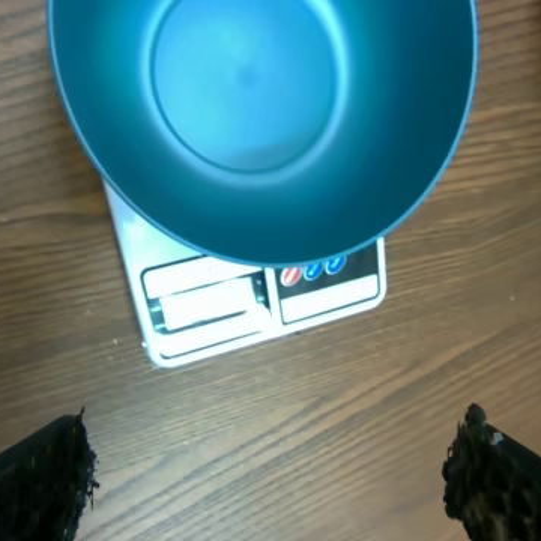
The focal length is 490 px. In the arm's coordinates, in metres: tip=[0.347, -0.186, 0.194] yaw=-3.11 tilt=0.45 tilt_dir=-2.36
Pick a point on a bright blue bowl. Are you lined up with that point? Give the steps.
Bright blue bowl: at (268, 111)
Where the gripper would land: (167, 283)
Gap right in the image: about 0.051 m
Gap up in the image: about 0.089 m
Image right, in the arm's axes = (cos(yaw), sin(yaw)) = (cos(-3.11), sin(-3.11)) = (-1.000, -0.032)
Image up, in the arm's axes = (-sin(yaw), cos(yaw)) = (0.032, -1.000)
Move = gap right * image right + gap up * image up = 0.051 * (-1.000, -0.032) + 0.089 * (0.032, -1.000) = (-0.048, -0.091) m
Target = tip + move = (0.347, -0.186) + (-0.048, -0.091) = (0.299, -0.277) m
Length of the move = sqrt((-0.048)^2 + (-0.091)^2) = 0.103 m
Lined up (within 0.02 m)? 0.103 >= 0.02, so no
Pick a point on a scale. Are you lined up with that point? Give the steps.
Scale: at (217, 305)
Where the gripper would land: (167, 283)
Gap right in the image: about 0.028 m
Gap up in the image: about -0.015 m
Image right, in the arm's axes = (cos(yaw), sin(yaw)) = (cos(-3.11), sin(-3.11)) = (-1.000, -0.032)
Image up, in the arm's axes = (-sin(yaw), cos(yaw)) = (0.032, -1.000)
Move = gap right * image right + gap up * image up = 0.028 * (-1.000, -0.032) + (-0.015) * (0.032, -1.000) = (-0.028, 0.014) m
Target = tip + move = (0.347, -0.186) + (-0.028, 0.014) = (0.319, -0.172) m
Length of the move = sqrt((-0.028)^2 + 0.014^2) = 0.031 m
Lined up (within 0.02 m)? 0.031 >= 0.02, so no
